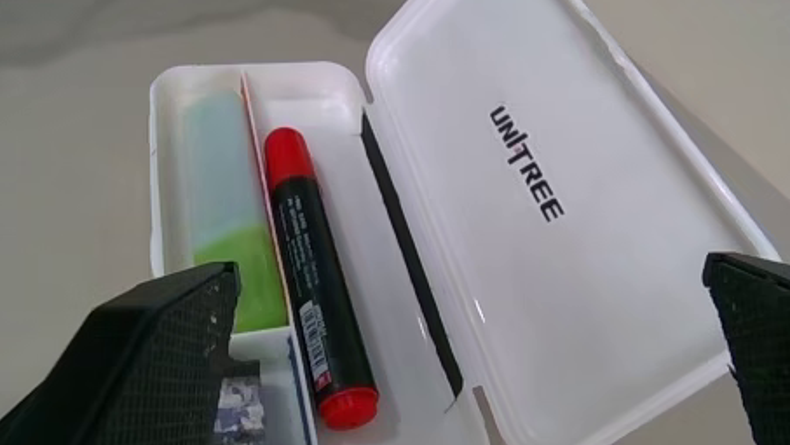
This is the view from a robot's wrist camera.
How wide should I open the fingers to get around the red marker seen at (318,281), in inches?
About 0.7in
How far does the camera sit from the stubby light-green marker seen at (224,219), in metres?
About 0.247m
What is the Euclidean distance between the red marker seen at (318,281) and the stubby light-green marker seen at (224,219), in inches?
About 1.7in
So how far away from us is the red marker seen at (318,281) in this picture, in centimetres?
About 23.4cm
